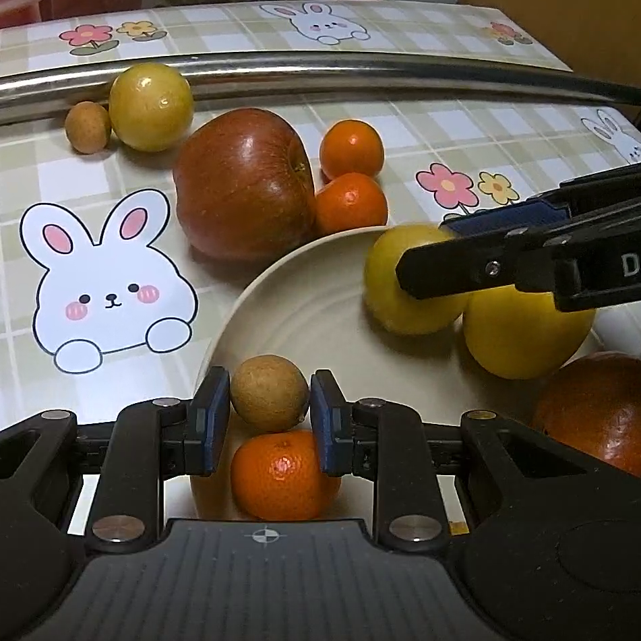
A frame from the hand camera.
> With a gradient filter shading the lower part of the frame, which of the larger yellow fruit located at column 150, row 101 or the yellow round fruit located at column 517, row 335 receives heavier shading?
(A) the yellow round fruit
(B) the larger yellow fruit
(A) the yellow round fruit
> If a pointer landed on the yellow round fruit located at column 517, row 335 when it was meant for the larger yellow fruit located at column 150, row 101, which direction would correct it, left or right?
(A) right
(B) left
(B) left
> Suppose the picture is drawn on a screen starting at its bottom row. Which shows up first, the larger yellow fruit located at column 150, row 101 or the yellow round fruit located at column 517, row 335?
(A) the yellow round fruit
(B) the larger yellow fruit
(A) the yellow round fruit
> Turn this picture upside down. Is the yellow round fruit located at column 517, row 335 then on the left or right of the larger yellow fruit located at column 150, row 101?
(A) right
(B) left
(B) left
